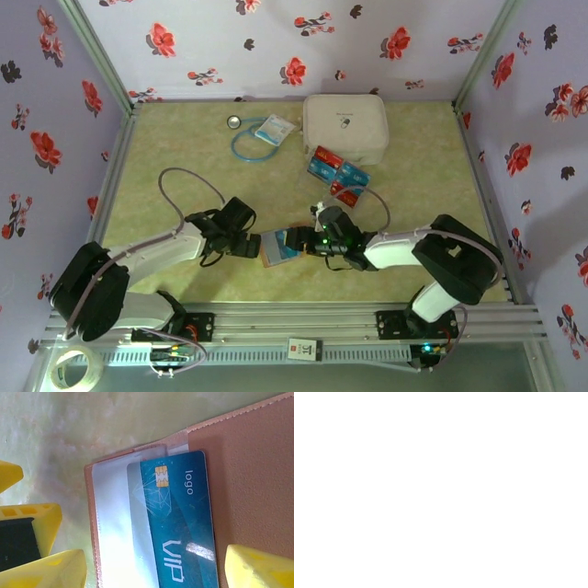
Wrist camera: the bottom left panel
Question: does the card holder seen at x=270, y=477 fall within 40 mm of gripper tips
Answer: no

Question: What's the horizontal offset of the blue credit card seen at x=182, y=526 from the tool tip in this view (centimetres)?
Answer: Should be 1.5 cm right.

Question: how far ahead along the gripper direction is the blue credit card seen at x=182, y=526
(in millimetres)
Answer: It's 31 mm.

